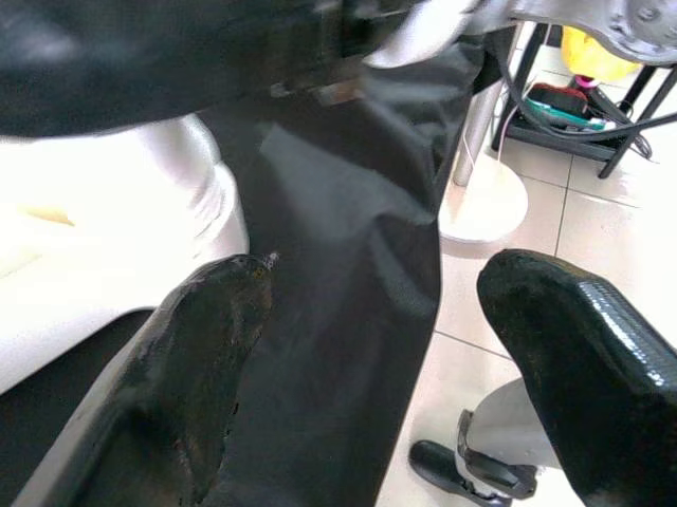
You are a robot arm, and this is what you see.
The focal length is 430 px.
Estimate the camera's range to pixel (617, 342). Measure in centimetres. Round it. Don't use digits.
Six centimetres.
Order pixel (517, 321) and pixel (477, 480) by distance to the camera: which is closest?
Pixel (517, 321).
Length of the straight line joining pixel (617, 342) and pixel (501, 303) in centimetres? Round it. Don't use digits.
Three centimetres.
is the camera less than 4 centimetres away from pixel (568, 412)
No.
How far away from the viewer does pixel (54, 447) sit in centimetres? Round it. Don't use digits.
Six centimetres.
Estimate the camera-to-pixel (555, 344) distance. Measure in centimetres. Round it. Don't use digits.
Seven centimetres.
